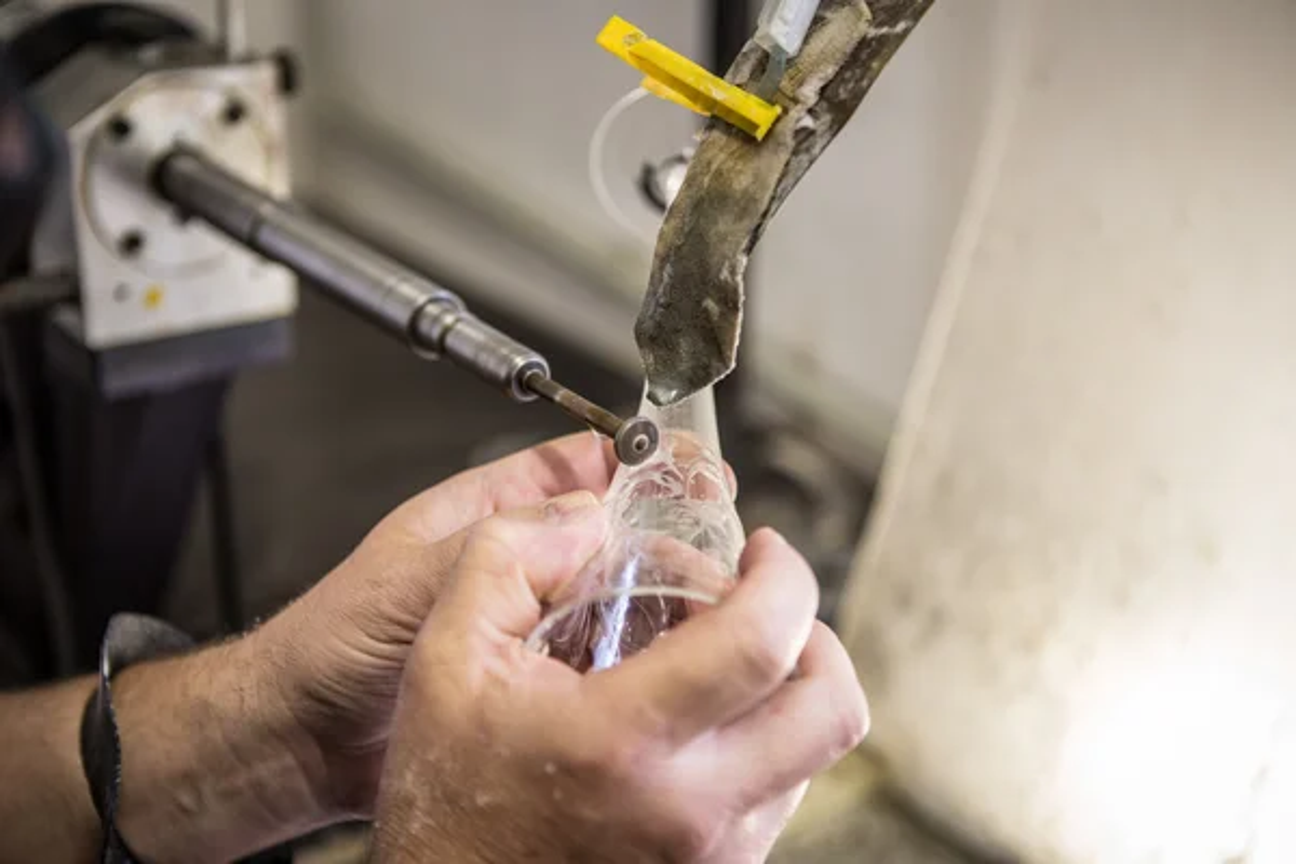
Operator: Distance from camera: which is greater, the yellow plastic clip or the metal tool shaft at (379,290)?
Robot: the metal tool shaft
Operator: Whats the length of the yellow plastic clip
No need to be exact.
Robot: 6 cm
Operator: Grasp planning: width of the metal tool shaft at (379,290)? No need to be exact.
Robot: 2 cm
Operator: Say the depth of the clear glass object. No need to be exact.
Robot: 70 cm
